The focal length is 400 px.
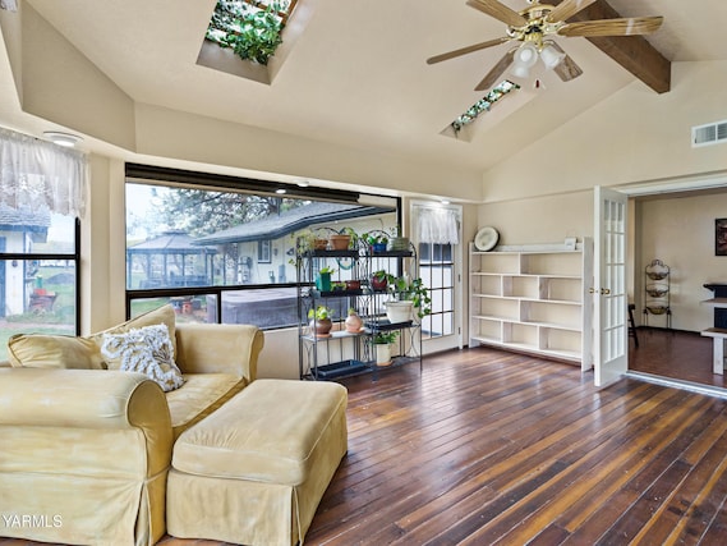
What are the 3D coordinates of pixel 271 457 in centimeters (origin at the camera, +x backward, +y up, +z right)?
(-178, -82, -41)

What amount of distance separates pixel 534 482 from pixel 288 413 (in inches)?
57.9

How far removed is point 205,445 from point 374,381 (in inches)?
99.6

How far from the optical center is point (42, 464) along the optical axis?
1.82 metres

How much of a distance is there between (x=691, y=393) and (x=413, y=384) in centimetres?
260

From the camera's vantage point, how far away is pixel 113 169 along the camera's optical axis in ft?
9.94

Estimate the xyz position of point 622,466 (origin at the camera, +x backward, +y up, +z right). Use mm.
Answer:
(-2489, -1192, 1601)

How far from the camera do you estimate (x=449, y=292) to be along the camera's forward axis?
5.56 metres

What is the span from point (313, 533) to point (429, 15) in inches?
125

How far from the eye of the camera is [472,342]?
574 cm

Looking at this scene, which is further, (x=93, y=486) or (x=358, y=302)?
(x=358, y=302)

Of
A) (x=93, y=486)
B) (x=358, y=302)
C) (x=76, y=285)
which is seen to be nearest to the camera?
(x=93, y=486)

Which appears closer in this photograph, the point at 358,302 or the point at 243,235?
the point at 243,235

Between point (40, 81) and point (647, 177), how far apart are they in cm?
500

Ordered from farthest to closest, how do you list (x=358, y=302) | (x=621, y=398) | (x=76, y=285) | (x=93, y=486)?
(x=358, y=302), (x=621, y=398), (x=76, y=285), (x=93, y=486)

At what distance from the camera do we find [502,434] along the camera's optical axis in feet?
9.61

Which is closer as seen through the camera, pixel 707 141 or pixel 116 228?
pixel 116 228

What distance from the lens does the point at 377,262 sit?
481 cm

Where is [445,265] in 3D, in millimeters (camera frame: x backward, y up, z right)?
(-5521, 106, 1122)

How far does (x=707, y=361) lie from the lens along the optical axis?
490cm

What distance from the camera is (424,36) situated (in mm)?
2914

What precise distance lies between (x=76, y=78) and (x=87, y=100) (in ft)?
0.42

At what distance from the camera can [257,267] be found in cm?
390
